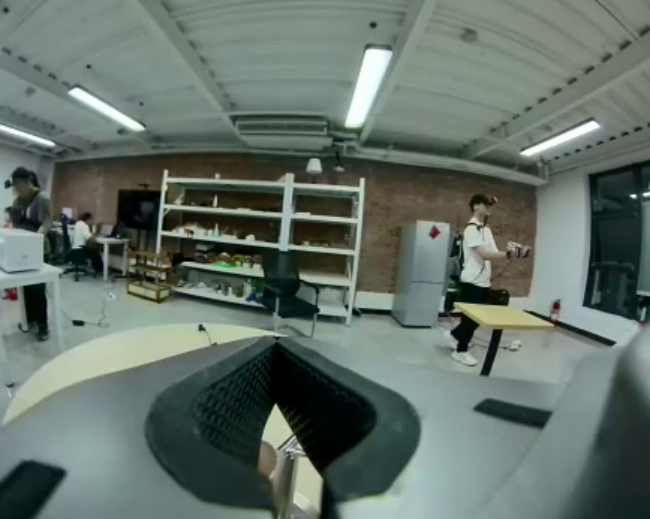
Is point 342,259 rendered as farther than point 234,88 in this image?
Yes

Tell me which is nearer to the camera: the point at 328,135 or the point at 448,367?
the point at 448,367

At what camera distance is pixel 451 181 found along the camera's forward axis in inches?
143.06

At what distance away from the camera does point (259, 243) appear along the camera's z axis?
2963 mm

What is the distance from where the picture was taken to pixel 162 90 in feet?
5.956

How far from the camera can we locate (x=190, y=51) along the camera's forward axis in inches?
50.12

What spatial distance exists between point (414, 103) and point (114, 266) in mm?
5597

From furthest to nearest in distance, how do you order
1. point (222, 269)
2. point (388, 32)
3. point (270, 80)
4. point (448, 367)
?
point (222, 269)
point (448, 367)
point (270, 80)
point (388, 32)

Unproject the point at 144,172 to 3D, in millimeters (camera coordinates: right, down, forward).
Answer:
(-3321, -1585, 3156)

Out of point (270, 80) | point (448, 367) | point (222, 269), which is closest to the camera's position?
point (270, 80)

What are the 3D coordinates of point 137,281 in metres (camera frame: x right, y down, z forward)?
(-2.797, 0.435, 2.707)

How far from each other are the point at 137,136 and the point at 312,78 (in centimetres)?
317.0

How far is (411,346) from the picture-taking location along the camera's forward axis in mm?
2708

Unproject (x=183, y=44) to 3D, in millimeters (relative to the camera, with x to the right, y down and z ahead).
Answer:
(-1101, -1826, 1144)

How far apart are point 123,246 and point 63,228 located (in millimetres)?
1141

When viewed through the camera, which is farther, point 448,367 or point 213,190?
point 213,190

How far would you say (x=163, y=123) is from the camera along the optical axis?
2614mm

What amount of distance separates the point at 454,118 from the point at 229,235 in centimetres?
348.4

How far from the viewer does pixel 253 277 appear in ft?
10.316

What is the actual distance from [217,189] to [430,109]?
321.4 cm

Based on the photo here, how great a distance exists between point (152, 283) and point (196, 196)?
62.44 inches

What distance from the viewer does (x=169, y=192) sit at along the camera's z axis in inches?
121.42

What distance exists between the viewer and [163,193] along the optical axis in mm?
2677
